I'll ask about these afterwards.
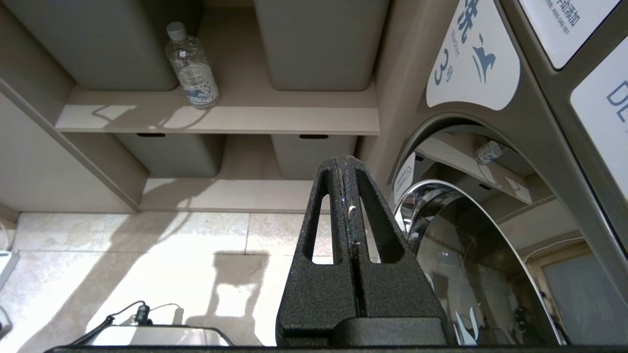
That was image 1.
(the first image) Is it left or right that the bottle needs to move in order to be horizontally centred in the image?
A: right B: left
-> A
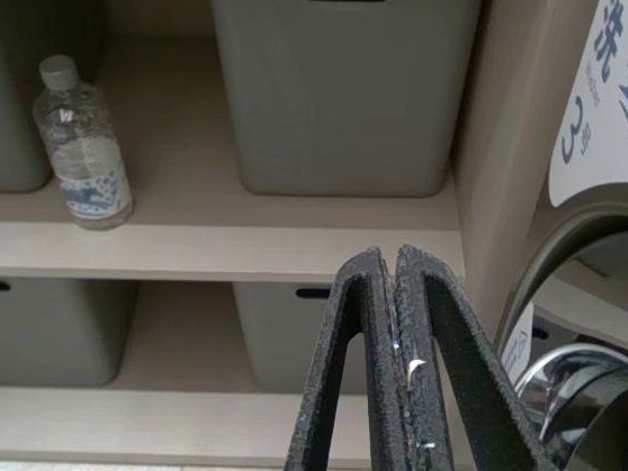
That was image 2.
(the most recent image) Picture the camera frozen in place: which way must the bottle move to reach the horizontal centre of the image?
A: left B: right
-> B
